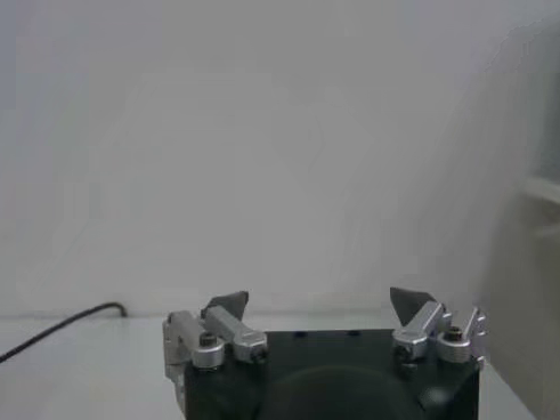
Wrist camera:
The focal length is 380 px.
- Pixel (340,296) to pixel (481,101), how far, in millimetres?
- It comes to 338 millimetres.
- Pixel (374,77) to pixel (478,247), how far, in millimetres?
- It comes to 291 millimetres.
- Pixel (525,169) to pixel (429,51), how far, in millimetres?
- It comes to 218 millimetres.
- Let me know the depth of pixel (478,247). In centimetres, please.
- Approximately 53.7 centimetres.
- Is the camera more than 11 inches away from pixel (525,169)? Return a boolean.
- true
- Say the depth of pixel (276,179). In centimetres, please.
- Roughly 51.7 centimetres from the viewpoint.
